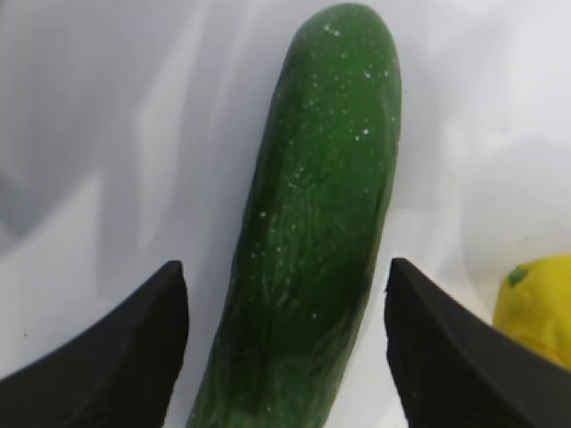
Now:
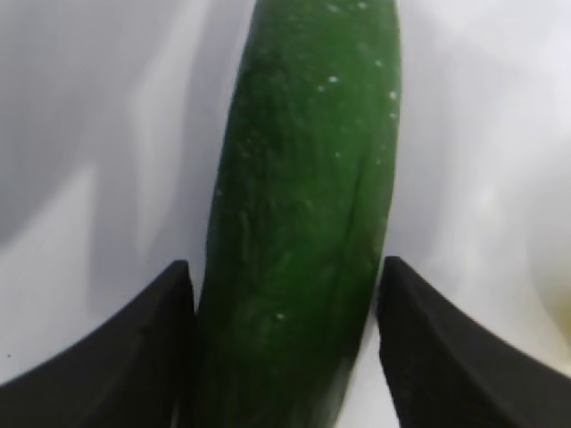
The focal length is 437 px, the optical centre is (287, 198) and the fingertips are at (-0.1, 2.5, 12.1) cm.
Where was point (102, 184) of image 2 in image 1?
[108, 187]
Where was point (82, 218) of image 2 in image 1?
[89, 218]
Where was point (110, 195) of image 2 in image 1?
[114, 198]
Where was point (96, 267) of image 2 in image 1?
[102, 259]
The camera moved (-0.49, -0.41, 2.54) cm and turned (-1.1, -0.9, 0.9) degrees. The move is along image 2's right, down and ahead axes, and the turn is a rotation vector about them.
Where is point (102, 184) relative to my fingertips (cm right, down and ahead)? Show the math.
In image 1: (108, 187)
Lens distortion: small
With the camera's turn undone = (108, 187) rotated by (1.1, 0.9, -0.9) degrees = (116, 181)
Shift in x = 116 - 102 = 14 px
Pixels from centre = 116 - 287 = -171 px
Depth = (focal length · move right - pixels from centre · move ahead) / shift = (437 · (-0.49) - (-171) · 2.54) / 14 = (-214.13 - (-434.34)) / 14 = 220.21 / 14 = 15.7 cm
Right of the camera = (x - centre x) · depth / focal length = (102 - 287) · 15.7 / 437 = -6.6 cm
Down from the camera = (y - centre y) · depth / focal length = (184 - 198) · 15.7 / 437 = -0.5 cm
Offset = (right, down, depth) - fingertips = (-6.6, -0.5, 15.7) - (-0.1, 2.5, 12.1) = (-6.5, -3.0, 3.6) cm
Would closing now pinch that exact spot? no
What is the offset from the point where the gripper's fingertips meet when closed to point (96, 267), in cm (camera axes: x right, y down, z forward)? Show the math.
In image 1: (102, 259)
Lens distortion: small
With the camera's turn undone = (102, 259) rotated by (1.1, 0.9, -0.9) degrees = (111, 253)
Shift in x = 111 - 96 = 15 px
Pixels from centre = 111 - 287 = -176 px
Depth = (focal length · move right - pixels from centre · move ahead) / shift = (437 · (-0.49) - (-176) · 2.54) / 15 = (-214.13 - (-447.04)) / 15 = 232.91 / 15 = 15.5 cm
Right of the camera = (x - centre x) · depth / focal length = (96 - 287) · 15.5 / 437 = -6.8 cm
Down from the camera = (y - centre y) · depth / focal length = (267 - 198) · 15.5 / 437 = 2.4 cm
Offset = (right, down, depth) - fingertips = (-6.8, 2.4, 15.5) - (-0.1, 2.5, 12.1) = (-6.7, -0.1, 3.4) cm
Would closing now pinch that exact spot? no
